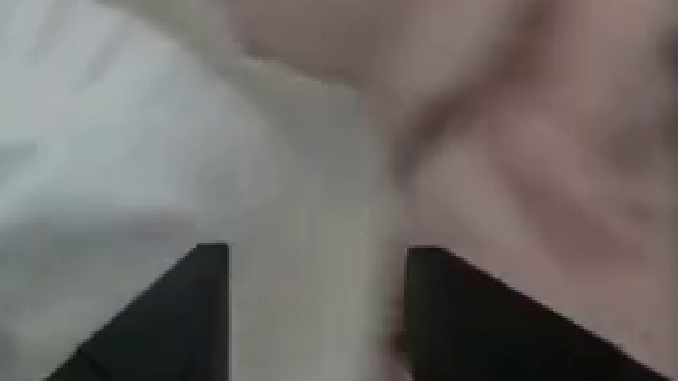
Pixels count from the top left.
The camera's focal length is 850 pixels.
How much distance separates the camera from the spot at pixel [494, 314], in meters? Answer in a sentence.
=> Looking through the camera, the spot at pixel [494, 314] is about 0.087 meters away.
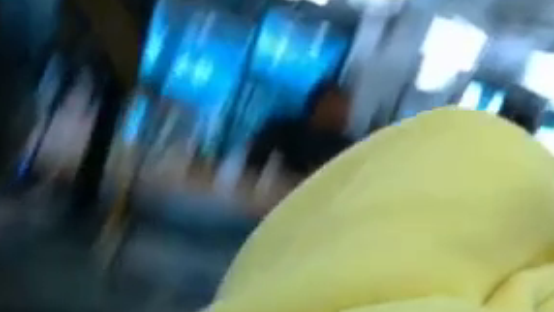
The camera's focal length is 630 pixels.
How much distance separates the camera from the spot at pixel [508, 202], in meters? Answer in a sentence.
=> Looking through the camera, the spot at pixel [508, 202] is about 0.093 meters away.
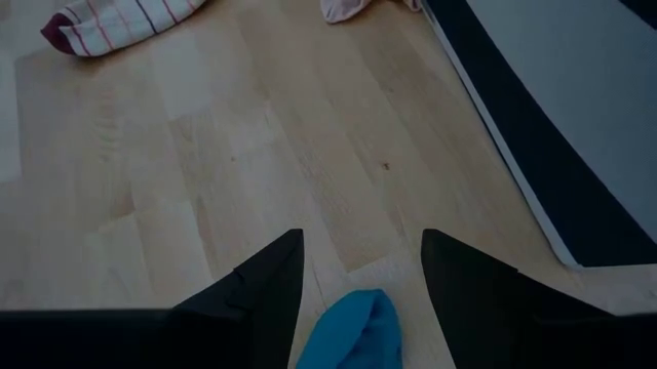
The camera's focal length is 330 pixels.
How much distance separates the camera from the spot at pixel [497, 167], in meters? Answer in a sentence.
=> Looking through the camera, the spot at pixel [497, 167] is about 0.242 meters away.
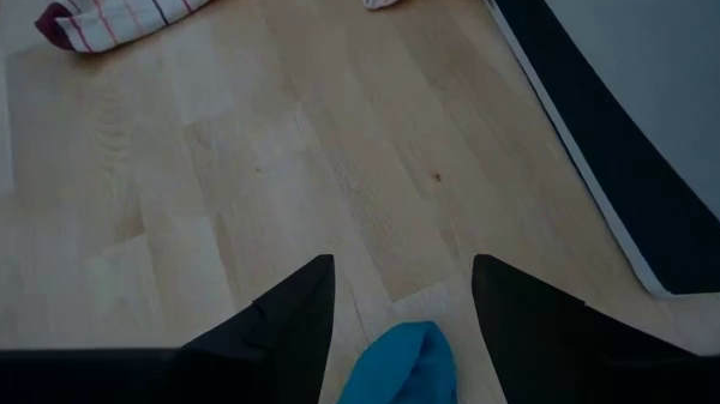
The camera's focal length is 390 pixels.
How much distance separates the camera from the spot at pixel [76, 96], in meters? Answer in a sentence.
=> Looking through the camera, the spot at pixel [76, 96] is about 0.312 meters away.
